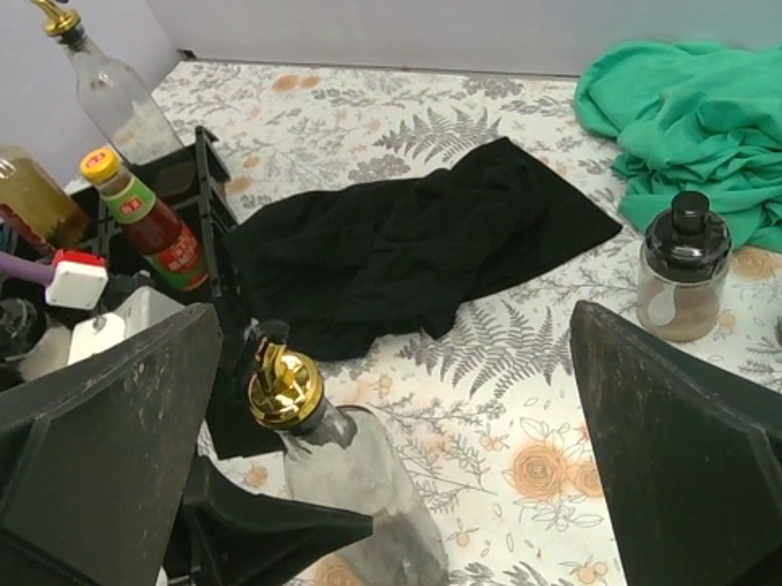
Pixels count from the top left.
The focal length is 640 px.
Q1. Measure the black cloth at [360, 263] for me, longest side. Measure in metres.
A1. Best guess, 0.359m.

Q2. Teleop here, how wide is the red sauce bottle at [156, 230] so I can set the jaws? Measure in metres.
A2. Probably around 0.047m.

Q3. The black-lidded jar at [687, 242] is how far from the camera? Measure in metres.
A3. Somewhere near 0.451m.

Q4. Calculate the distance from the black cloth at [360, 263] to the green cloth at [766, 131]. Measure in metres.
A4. Around 0.377m, point to point.

